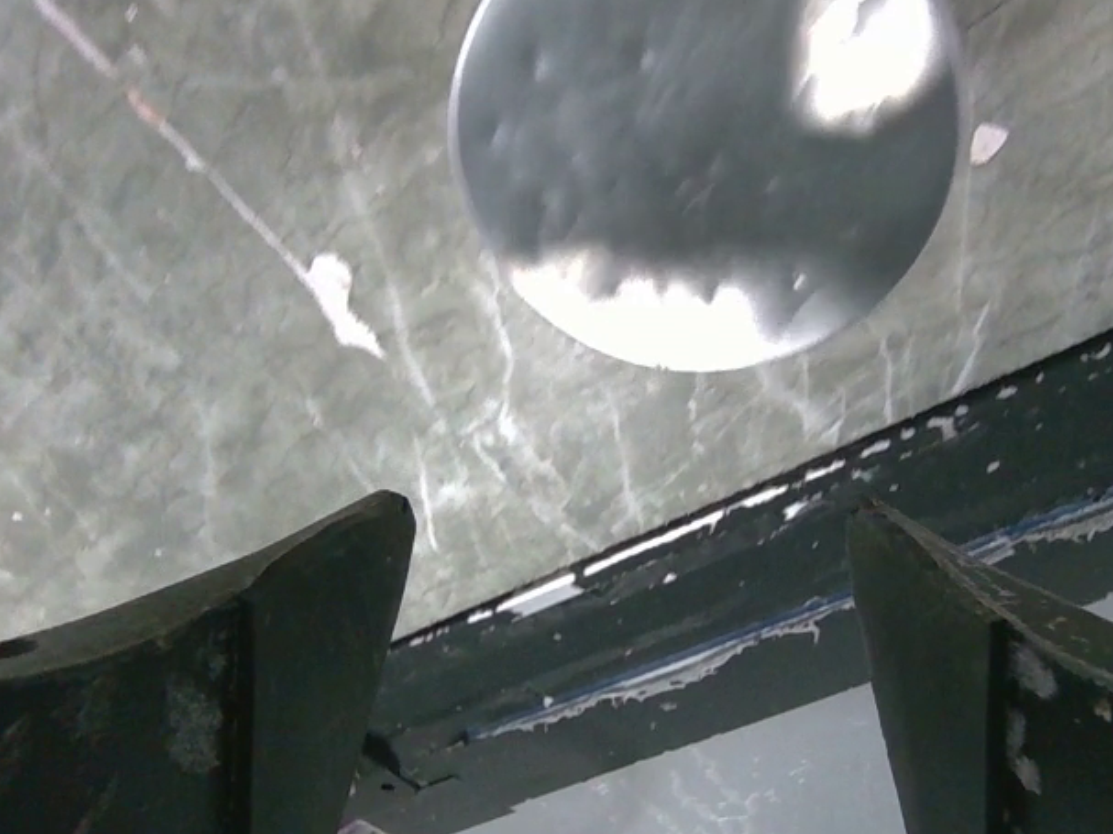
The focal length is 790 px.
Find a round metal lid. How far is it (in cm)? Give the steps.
Pixel: (706, 116)
Edges: (457, 170), (954, 170)
Apparent span = 954 - 457 = 497 px
Actual span ≈ 8.3 cm
Depth = focal length * actual span / apparent span = 790 * 8.3 / 497 = 13.2 cm
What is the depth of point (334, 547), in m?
0.114
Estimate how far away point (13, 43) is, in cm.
17.8
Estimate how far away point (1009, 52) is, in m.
0.185
